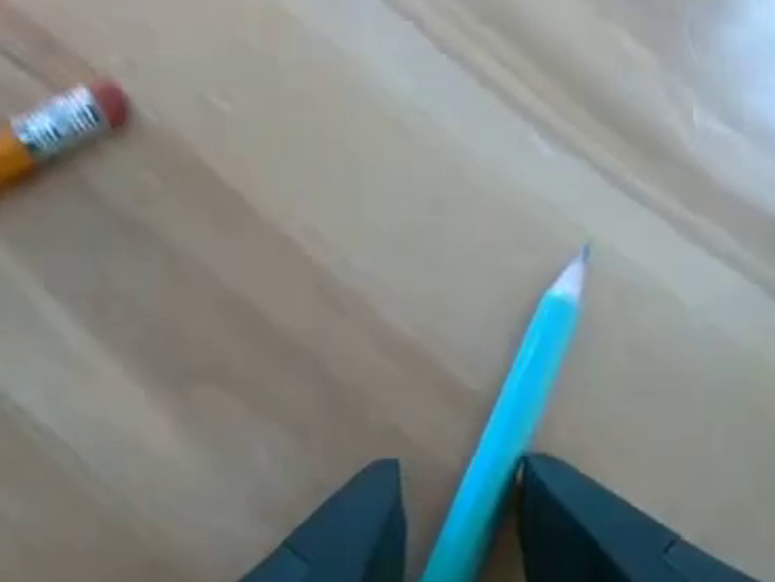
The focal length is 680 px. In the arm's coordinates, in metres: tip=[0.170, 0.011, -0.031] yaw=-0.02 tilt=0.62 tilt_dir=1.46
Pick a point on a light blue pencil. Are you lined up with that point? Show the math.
Light blue pencil: at (516, 409)
Spot straight below the gripper: (457, 481)
Offset right in the picture ≈ 0.007 m
Offset up in the picture ≈ 0.009 m
Picture right, in the arm's axes = (cos(yaw), sin(yaw)) = (cos(-0.02), sin(-0.02)) = (1.000, -0.020)
Picture up, in the arm's axes = (-sin(yaw), cos(yaw)) = (0.020, 1.000)
Move = offset right × picture right + offset up × picture up = 0.007 × (1.000, -0.020) + 0.009 × (0.020, 1.000) = (0.007, 0.009) m
Goal = tip + move = (0.170, 0.011) + (0.007, 0.009) = (0.177, 0.020) m
Length of the move = √(0.007² + 0.009²) = 0.011 m
Lined up (within 0.02 m)? 0.011 < 0.02, so yes
